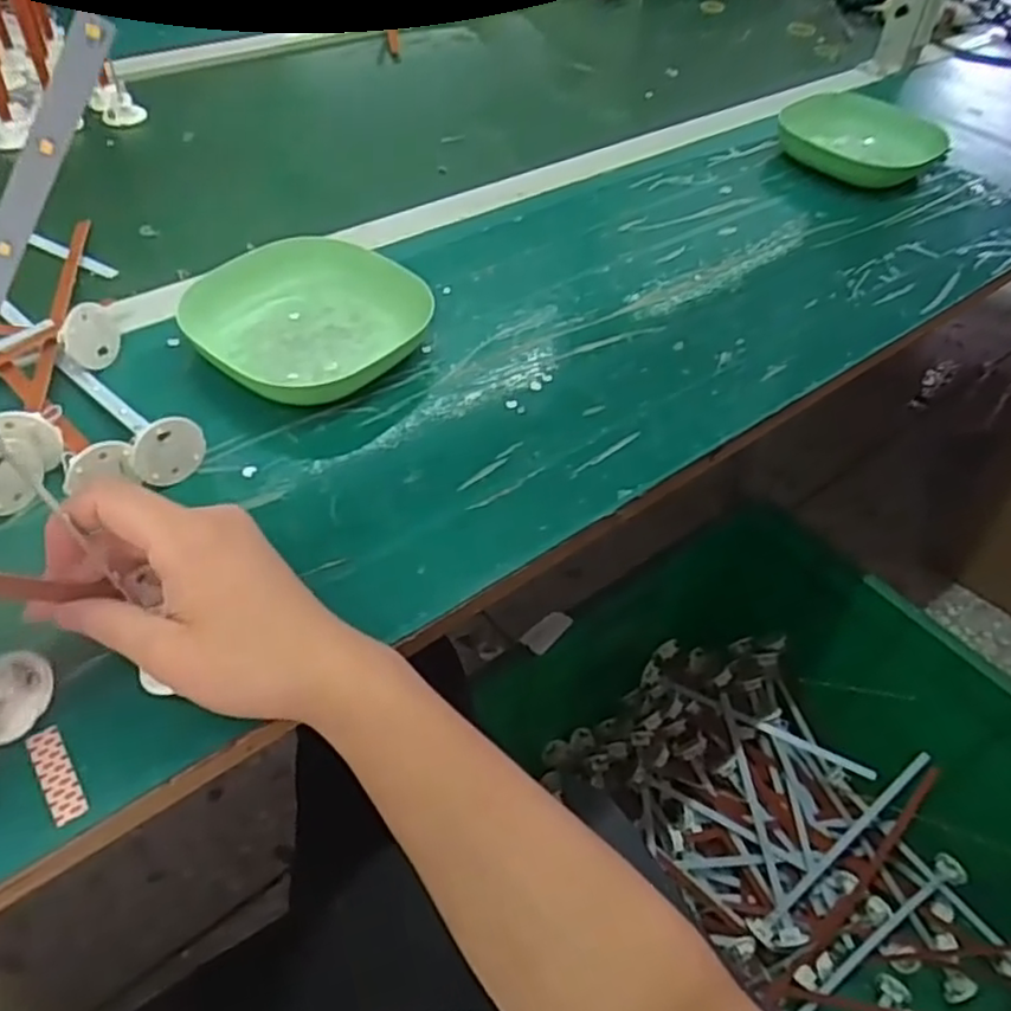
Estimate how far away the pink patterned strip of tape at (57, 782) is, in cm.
32.4
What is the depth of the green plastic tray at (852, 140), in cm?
76.7
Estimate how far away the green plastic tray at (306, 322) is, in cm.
51.7
